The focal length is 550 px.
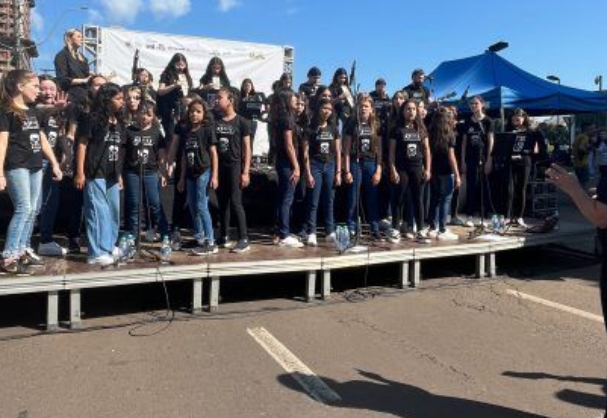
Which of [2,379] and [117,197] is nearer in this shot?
[2,379]

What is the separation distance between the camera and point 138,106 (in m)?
6.20

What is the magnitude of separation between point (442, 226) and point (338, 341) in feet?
11.1

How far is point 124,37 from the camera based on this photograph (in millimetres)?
11144

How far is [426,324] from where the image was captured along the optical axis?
545cm

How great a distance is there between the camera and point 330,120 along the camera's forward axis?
7.11 metres

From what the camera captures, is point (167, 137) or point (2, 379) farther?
point (167, 137)

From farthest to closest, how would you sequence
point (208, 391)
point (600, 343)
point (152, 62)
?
1. point (152, 62)
2. point (600, 343)
3. point (208, 391)

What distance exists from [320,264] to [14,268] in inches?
118

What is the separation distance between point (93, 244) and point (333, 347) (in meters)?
2.64

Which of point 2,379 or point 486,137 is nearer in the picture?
point 2,379

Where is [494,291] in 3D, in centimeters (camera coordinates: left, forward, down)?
(-232, 672, 100)

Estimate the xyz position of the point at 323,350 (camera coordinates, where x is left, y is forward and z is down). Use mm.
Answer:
(-167, 4706, 1187)

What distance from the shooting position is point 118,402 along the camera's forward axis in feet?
12.2

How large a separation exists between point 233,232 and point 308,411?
15.4 ft

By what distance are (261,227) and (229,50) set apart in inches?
211

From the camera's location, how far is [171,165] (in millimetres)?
7053

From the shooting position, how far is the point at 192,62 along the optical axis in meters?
11.9

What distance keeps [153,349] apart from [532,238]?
543 cm

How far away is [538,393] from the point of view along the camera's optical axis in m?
3.89

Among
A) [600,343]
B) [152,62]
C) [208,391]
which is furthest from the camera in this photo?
[152,62]

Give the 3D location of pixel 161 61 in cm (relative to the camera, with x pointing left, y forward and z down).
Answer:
(302, 1167, -314)

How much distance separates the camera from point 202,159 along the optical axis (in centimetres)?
619
